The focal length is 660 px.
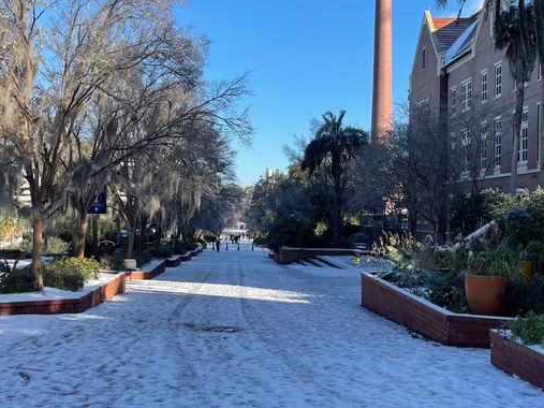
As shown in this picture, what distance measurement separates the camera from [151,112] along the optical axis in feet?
56.0

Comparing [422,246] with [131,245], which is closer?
[422,246]

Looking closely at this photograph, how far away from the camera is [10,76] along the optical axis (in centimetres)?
1300

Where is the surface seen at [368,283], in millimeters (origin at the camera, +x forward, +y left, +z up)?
(15062, -2198, -1821)

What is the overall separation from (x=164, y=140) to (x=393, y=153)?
1575cm

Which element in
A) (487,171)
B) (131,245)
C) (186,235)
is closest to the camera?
(131,245)

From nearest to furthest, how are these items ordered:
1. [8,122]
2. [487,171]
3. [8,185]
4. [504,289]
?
[504,289] < [8,122] < [8,185] < [487,171]

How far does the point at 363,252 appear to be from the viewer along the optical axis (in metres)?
37.2

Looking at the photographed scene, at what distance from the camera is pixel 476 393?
260 inches

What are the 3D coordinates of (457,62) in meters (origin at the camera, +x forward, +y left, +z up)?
(43.60, -12.21, 9.29)

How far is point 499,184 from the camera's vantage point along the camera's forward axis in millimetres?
36605

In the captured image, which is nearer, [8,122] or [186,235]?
[8,122]

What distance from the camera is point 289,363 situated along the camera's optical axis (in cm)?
822

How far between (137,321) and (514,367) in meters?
7.04

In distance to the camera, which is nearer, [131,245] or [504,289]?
[504,289]

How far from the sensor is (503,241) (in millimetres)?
13064

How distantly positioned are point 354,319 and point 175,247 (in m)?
33.8

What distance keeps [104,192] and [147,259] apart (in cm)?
890

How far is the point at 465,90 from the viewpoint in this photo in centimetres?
4211

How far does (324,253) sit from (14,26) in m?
29.7

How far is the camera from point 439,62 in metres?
46.0

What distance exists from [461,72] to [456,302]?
3512 centimetres

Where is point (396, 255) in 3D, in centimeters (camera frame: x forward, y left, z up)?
(1492, -281, -115)
